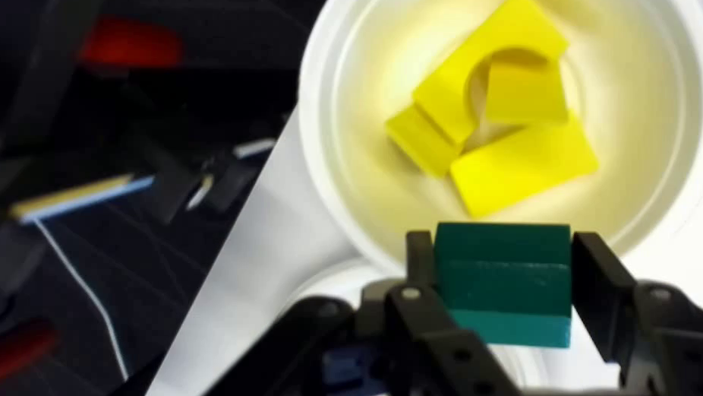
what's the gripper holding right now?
a green block
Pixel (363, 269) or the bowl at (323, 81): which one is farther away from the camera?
pixel (363, 269)
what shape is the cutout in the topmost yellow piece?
it's a rounded arch, like a half circle.
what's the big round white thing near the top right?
it's a white bowl.
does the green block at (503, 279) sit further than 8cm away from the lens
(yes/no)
yes
